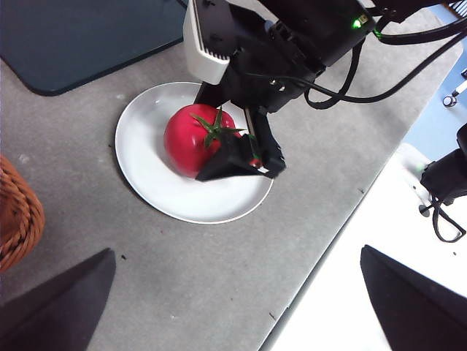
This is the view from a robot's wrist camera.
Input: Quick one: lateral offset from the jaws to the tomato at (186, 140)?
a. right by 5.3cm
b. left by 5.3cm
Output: b
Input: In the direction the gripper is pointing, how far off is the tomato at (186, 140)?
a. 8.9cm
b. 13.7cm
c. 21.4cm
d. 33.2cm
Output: c
